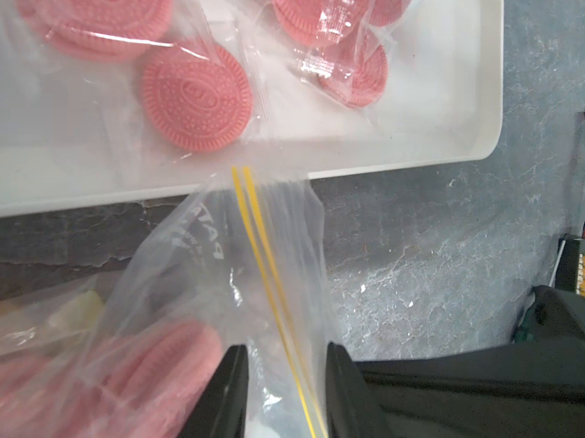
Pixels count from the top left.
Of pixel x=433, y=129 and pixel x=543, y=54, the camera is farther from pixel x=543, y=54.
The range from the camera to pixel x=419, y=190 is 0.218 m.
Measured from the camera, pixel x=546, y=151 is 0.328 m away.
